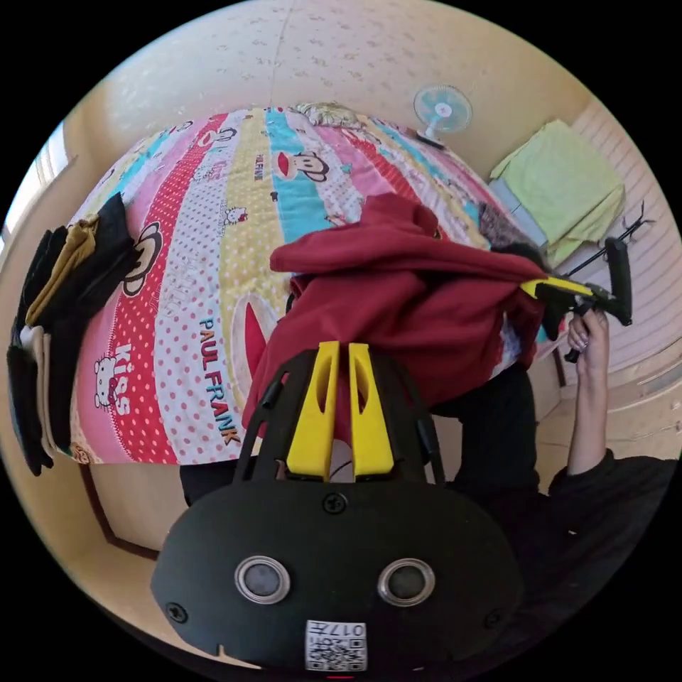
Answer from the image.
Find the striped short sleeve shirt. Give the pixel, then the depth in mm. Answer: The camera can't see the striped short sleeve shirt from here.
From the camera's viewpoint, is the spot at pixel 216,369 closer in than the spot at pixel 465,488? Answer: Yep
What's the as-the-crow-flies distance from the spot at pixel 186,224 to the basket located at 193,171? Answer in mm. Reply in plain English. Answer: I don't see the basket anywhere in the frame.
